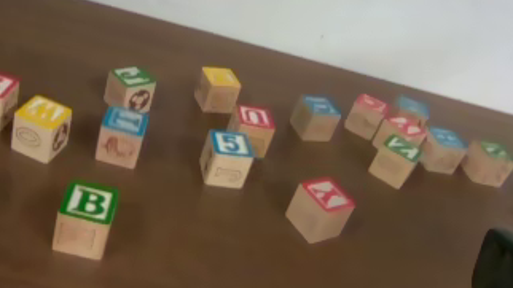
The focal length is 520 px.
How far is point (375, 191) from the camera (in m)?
0.433
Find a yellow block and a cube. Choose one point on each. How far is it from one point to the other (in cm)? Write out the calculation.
Yellow block: at (40, 112), depth ~ 36.0 cm
Cube: at (86, 212), depth ~ 29.2 cm
Offset across the image ~ 7.0 cm
Depth offset = 36.0 - 29.2 = 6.8 cm
Straight-line distance = sqrt(offset across the image**2 + depth offset**2) = sqrt(7.0**2 + 6.8**2) = 9.8 cm
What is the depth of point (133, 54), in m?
0.535
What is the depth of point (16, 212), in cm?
31.9
